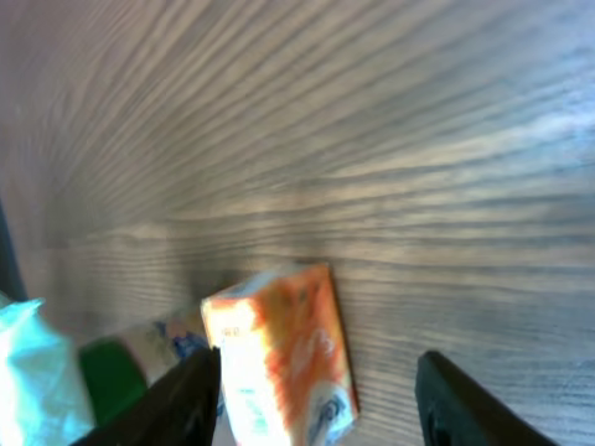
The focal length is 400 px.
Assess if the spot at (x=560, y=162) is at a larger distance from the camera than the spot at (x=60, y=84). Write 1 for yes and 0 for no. 0
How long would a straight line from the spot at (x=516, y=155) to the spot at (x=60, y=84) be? 0.364 m
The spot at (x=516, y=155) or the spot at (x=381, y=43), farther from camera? the spot at (x=381, y=43)
